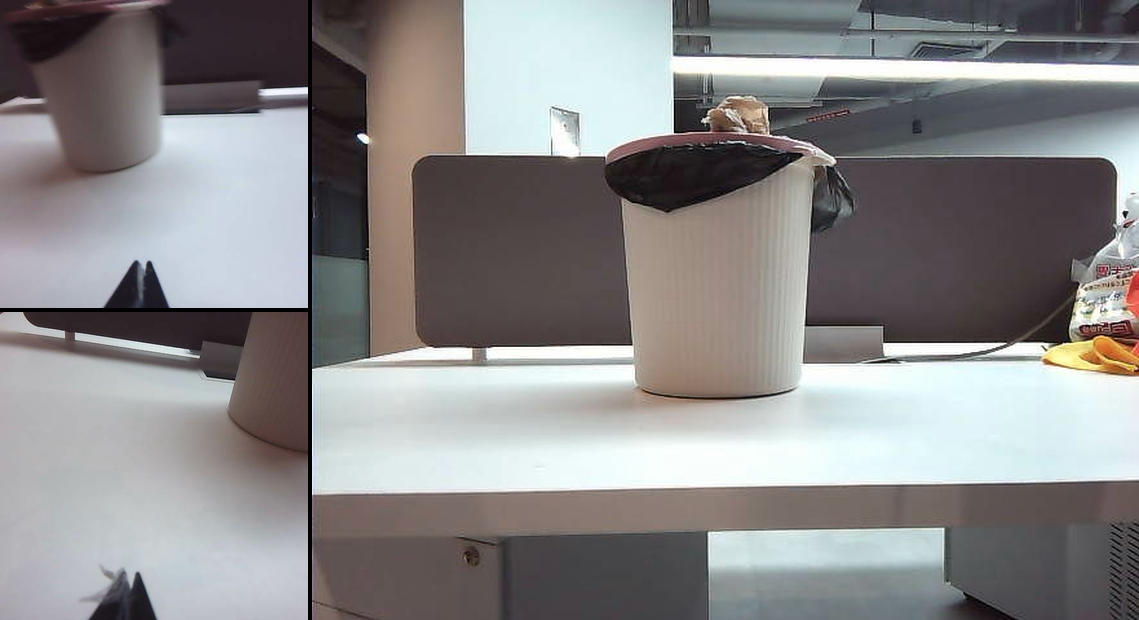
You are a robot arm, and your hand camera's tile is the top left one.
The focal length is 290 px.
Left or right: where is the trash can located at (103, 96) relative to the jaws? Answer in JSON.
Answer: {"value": "left"}
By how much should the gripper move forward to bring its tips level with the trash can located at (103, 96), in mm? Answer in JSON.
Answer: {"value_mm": 348}
